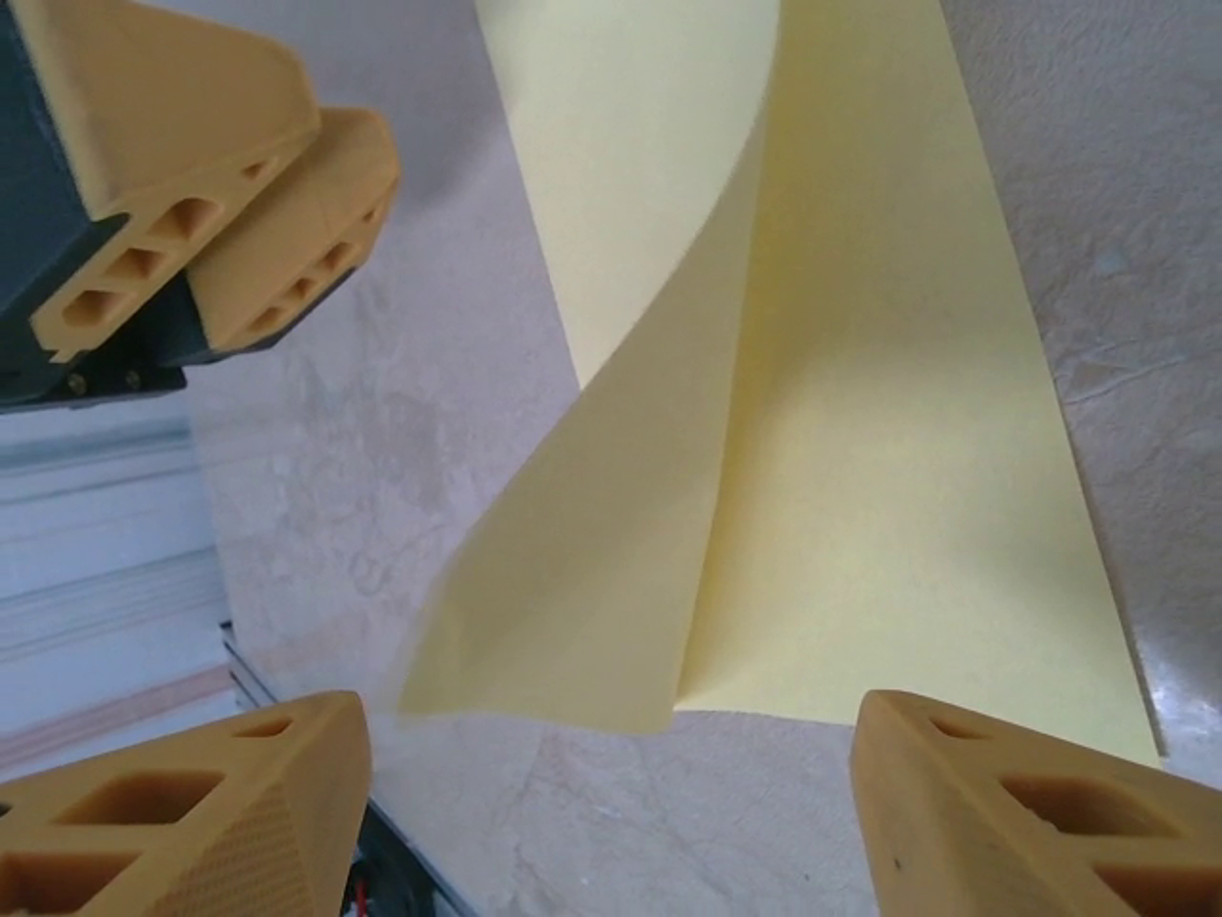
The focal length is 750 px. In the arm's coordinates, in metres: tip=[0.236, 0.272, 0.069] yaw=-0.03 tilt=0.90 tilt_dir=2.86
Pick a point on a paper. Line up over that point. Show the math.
Paper: at (884, 533)
Where the gripper would land: (876, 593)
Gap right in the picture ≈ 0.001 m
Gap up in the picture ≈ 0.011 m
Picture right, in the arm's axes = (cos(yaw), sin(yaw)) = (cos(-0.03), sin(-0.03)) = (1.000, -0.030)
Picture up, in the arm's axes = (-sin(yaw), cos(yaw)) = (0.030, 1.000)
Move = gap right × picture right + gap up × picture up = 0.001 × (1.000, -0.030) + 0.011 × (0.030, 1.000) = (0.001, 0.011) m
Goal = tip + move = (0.236, 0.272) + (0.001, 0.011) = (0.237, 0.283) m
Length of the move = √(0.001² + 0.011²) = 0.011 m
Already lined up (within 0.02 m)? 0.011 < 0.02, so yes
